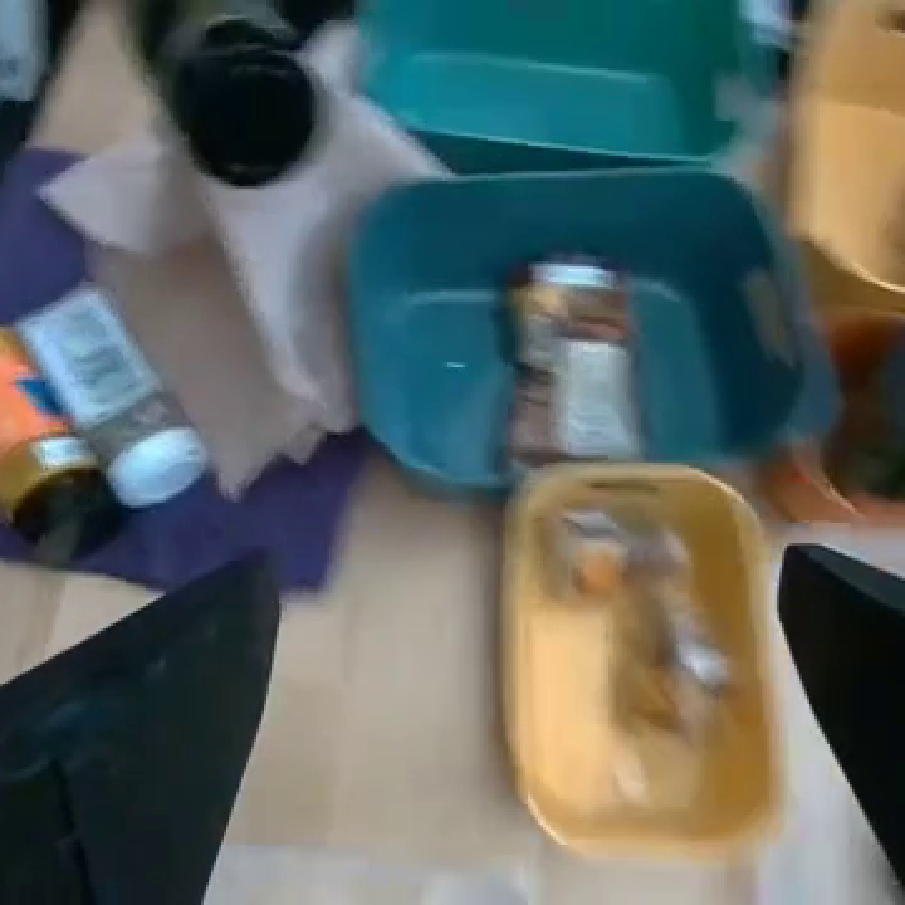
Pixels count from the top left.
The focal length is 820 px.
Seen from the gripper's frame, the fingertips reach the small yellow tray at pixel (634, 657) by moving 7.8 cm to the right, 16.8 cm down and 23.0 cm forward.
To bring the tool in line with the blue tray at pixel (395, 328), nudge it left.
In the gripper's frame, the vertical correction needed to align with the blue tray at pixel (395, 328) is 3.5 cm down.
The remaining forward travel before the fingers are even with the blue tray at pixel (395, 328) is 33.8 cm.
